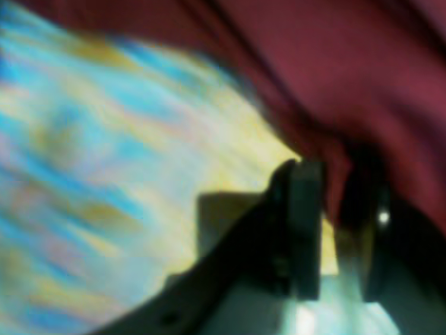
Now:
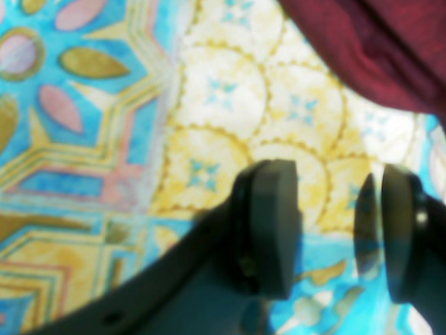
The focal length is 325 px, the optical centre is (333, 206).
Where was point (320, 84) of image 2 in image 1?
hidden
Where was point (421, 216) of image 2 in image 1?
on the gripper
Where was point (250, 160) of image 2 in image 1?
hidden
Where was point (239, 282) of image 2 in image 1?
on the gripper
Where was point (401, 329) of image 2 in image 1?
out of view
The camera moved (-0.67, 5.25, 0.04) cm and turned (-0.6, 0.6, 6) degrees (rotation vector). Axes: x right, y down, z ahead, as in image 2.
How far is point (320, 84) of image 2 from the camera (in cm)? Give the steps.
In image 1: hidden, so can't triangulate
Depth ≈ 11.6 cm
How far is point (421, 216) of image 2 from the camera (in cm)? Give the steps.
In image 1: it moves with the camera, so can't triangulate
Depth ≈ 8.4 cm
